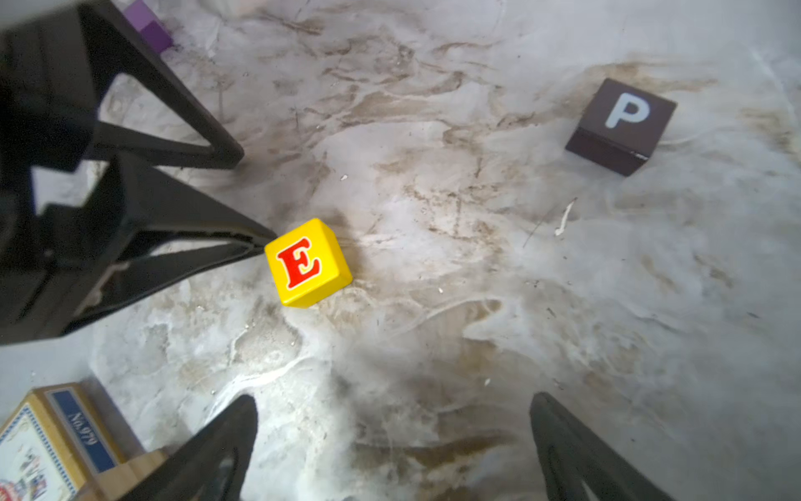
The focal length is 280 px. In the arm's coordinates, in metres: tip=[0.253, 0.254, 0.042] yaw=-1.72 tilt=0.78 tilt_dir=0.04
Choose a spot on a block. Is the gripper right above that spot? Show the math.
Block: pixel (627, 115)
Going straight down, the gripper lands at: (408, 395)
Offset right in the picture: about 0.097 m
Offset up in the picture: about 0.108 m
Picture right, in the arm's axes = (cos(yaw), sin(yaw)) = (cos(-1.72), sin(-1.72)) = (-0.149, -0.989)
Picture up, in the arm's axes = (-sin(yaw), cos(yaw)) = (0.989, -0.149)
Move = offset right * picture right + offset up * picture up = 0.097 * (-0.149, -0.989) + 0.108 * (0.989, -0.149) = (0.092, -0.112) m
Target = tip + move = (0.253, 0.254) + (0.092, -0.112) = (0.345, 0.142) m
Length of the move = sqrt(0.092^2 + (-0.112)^2) = 0.145 m
Lined up (within 0.02 m)? 0.145 >= 0.02, so no
